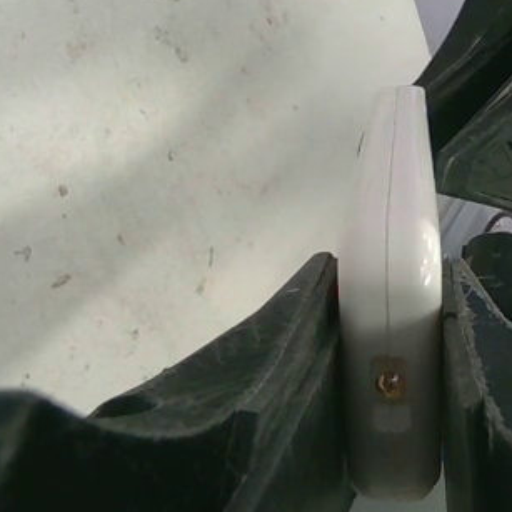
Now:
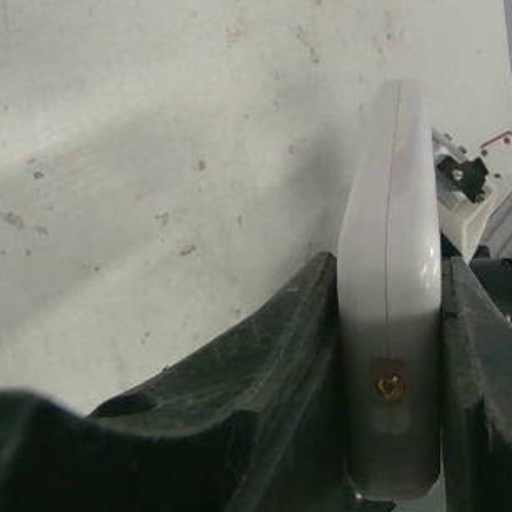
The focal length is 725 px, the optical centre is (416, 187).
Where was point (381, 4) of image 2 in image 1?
out of view
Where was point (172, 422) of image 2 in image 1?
on the gripper
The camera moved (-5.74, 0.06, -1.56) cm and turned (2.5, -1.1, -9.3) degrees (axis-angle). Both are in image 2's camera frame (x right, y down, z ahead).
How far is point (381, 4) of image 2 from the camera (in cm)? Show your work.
Same point in image 1: out of view, so can't triangulate
Estimated depth: about 54.2 cm
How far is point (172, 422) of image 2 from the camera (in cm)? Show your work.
Same point in image 1: it moves with the camera, so can't triangulate
Estimated depth: about 6.5 cm
